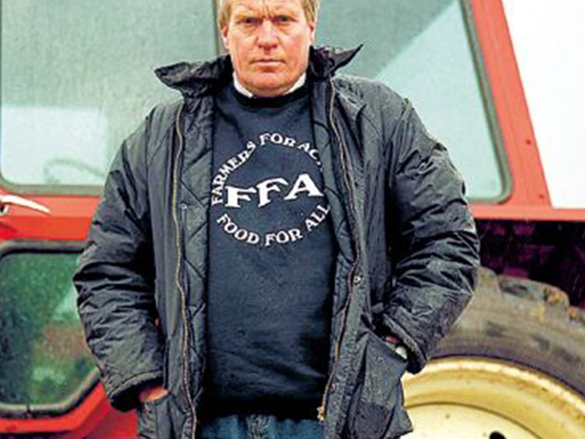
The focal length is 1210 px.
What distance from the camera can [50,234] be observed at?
287cm

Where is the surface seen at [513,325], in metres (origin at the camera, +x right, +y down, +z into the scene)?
(0.52, 0.25, 2.86)

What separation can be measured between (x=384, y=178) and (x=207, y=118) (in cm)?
32

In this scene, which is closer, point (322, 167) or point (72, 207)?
point (322, 167)

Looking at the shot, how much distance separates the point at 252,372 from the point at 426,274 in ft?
1.09

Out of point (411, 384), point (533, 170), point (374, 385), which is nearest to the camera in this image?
point (374, 385)

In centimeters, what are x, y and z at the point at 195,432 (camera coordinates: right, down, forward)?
(-16, 35, 197)

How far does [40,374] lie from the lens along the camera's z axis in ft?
9.37

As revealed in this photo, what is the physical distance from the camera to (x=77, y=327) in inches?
114

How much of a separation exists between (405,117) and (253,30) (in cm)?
31

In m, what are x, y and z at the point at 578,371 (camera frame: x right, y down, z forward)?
(0.68, 0.36, 2.90)

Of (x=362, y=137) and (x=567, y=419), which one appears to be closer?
(x=362, y=137)

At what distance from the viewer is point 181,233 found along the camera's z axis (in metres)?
2.00

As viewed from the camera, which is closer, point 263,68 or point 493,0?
point 263,68

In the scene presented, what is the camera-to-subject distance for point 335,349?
1.92 m

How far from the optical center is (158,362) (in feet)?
6.65

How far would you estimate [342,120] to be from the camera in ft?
6.83

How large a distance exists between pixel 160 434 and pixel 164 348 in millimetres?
155

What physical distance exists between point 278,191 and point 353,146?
0.51 feet

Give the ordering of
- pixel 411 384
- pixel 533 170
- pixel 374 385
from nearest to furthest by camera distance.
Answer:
pixel 374 385 < pixel 411 384 < pixel 533 170

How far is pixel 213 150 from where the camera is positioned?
2.07m

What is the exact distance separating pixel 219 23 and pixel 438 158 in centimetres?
48

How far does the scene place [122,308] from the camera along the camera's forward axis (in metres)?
2.07
